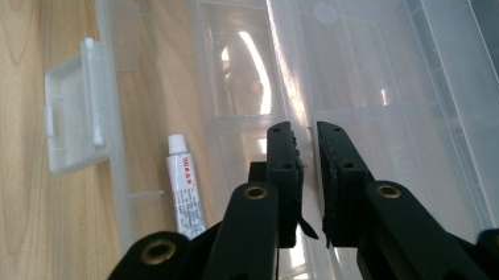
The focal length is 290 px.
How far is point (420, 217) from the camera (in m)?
0.061
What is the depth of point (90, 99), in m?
0.149
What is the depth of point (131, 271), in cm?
5.1
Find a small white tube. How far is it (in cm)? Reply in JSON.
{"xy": [185, 196], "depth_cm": 22.7}
